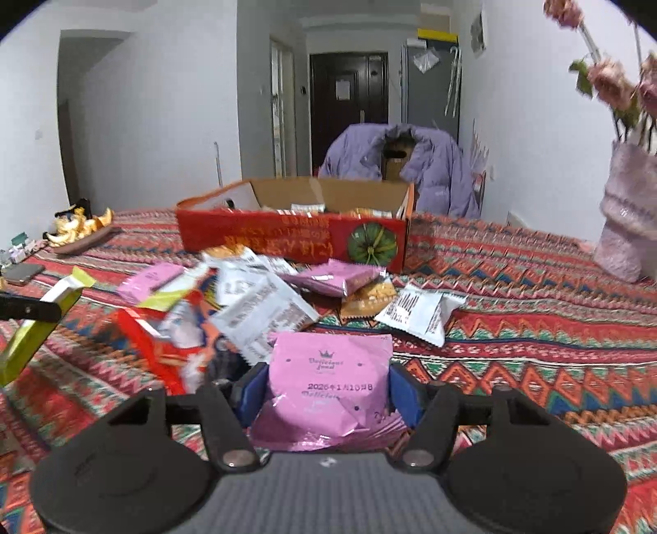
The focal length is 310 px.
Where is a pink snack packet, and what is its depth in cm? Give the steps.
Location: (327, 380)
Edge pixels: (269, 390), (387, 394)
Span in pixels = sqrt((387 - 269)^2 + (394 - 390)^2) = 118 px
True span: about 5.0 cm
Distance = focal length * true span / span in pixels = 310 * 5.0 / 118 = 13.1 cm
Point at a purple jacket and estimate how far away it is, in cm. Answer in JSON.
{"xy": [439, 171], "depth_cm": 100.6}
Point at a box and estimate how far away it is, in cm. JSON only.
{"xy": [315, 238], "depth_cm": 35.6}
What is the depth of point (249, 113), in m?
2.481
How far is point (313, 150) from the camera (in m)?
4.426
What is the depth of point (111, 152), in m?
2.654
